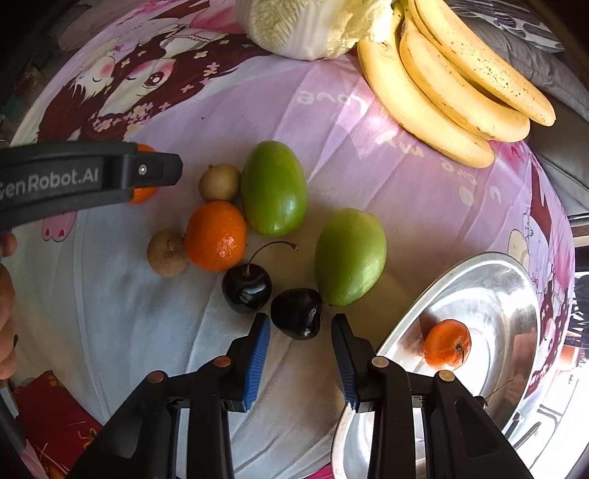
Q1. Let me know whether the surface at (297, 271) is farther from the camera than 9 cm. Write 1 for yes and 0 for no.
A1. 1

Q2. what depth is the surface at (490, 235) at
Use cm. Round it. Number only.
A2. 14

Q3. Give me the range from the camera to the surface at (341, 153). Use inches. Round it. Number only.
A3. 5

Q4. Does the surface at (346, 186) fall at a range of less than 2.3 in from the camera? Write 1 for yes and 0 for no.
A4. 0

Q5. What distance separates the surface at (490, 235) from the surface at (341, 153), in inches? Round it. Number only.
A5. 6

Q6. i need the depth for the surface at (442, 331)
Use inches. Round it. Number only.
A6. 5

